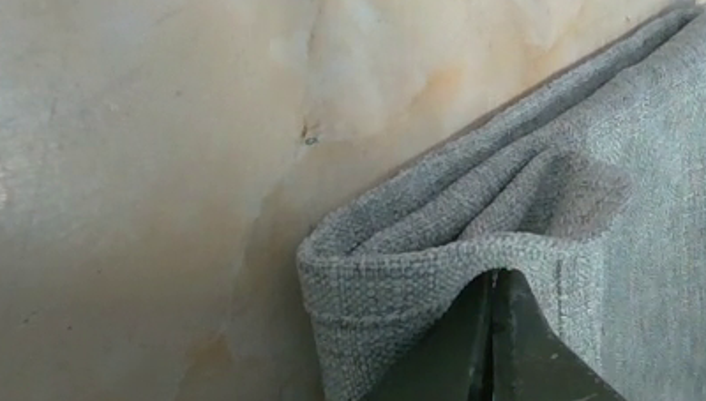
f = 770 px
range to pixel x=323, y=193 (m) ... 0.12
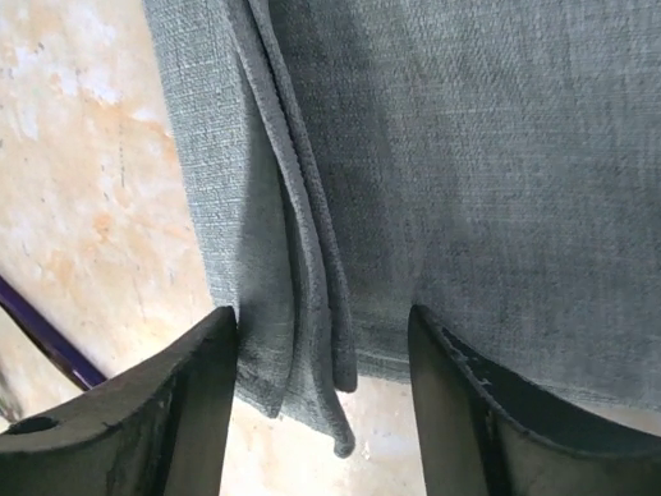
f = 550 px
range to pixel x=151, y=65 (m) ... 0.18
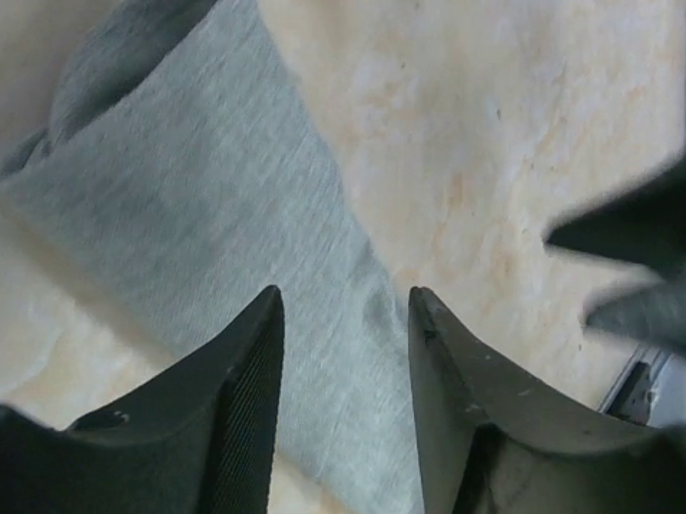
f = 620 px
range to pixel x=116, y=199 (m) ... 0.15
